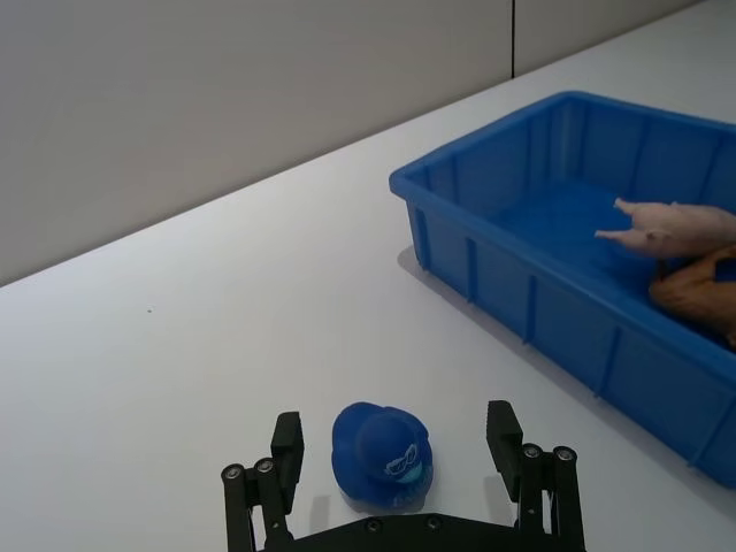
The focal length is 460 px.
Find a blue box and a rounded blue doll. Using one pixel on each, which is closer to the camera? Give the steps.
Blue box: pixel (510, 201), depth ~ 34.9 cm
Rounded blue doll: pixel (382, 453), depth ~ 17.1 cm
Depths: 17.1 < 34.9
Closer to the camera: rounded blue doll
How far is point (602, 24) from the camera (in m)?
0.615
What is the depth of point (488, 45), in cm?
54.3
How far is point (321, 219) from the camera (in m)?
0.392
